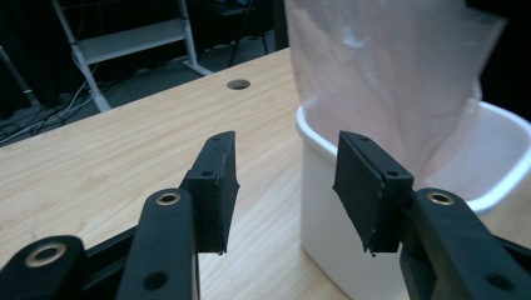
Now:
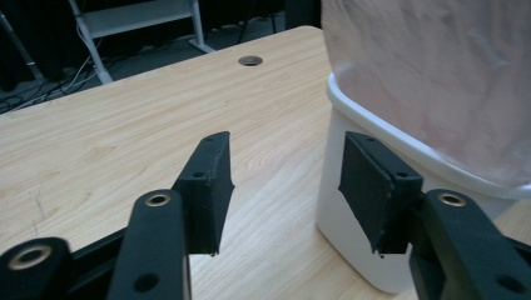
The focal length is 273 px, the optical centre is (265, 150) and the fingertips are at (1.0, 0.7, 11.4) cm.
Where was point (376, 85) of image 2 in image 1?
[337, 121]
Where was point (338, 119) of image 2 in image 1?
[309, 151]
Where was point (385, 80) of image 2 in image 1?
[343, 117]
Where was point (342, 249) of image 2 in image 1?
[326, 268]
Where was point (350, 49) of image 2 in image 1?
[313, 82]
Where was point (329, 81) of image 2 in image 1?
[298, 115]
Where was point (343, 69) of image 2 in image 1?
[310, 101]
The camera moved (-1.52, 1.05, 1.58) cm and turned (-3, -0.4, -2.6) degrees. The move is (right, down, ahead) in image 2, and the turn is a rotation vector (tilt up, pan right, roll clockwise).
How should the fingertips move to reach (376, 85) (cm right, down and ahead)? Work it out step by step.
Match in image 1: (337, 121)
Lens distortion: small
Corrected for the turn = (337, 121) rotated by (3, 0.4, 2.6) degrees = (341, 110)
Parallax in x = 341 - 376 = -35 px
Pixels from centre = 341 - 265 = 76 px
Depth = (focal length * move right - pixels from centre * move ahead) / parallax = (273 * (-1.52) - 76 * 1.58) / (-35) = (-414.96 - 120.08) / (-35) = -535.04 / (-35) = 15.3 cm
Right of the camera = (x - centre x) * depth / focal length = (376 - 265) * 15.3 / 273 = 6.2 cm
Down from the camera = (y - centre y) * depth / focal length = (85 - 150) * 15.3 / 273 = -3.6 cm
Offset = (right, down, depth) - fingertips = (6.2, -3.6, 15.3) - (1.0, 0.7, 11.4) = (5.2, -4.3, 3.9) cm
Between the fingers? no
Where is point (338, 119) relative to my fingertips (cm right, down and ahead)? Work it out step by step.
Match in image 1: (309, 151)
Lens distortion: small
Corrected for the turn = (309, 151) rotated by (3, 0.4, 2.6) degrees = (311, 139)
Parallax in x = 311 - 338 = -27 px
Pixels from centre = 311 - 265 = 46 px
Depth = (focal length * move right - pixels from centre * move ahead) / parallax = (273 * (-1.52) - 46 * 1.58) / (-27) = (-414.96 - 72.68) / (-27) = -487.64 / (-27) = 18.1 cm
Right of the camera = (x - centre x) * depth / focal length = (338 - 265) * 18.1 / 273 = 4.8 cm
Down from the camera = (y - centre y) * depth / focal length = (119 - 150) * 18.1 / 273 = -2.1 cm
Offset = (right, down, depth) - fingertips = (4.8, -2.1, 18.1) - (1.0, 0.7, 11.4) = (3.8, -2.8, 6.7) cm
Between the fingers? no
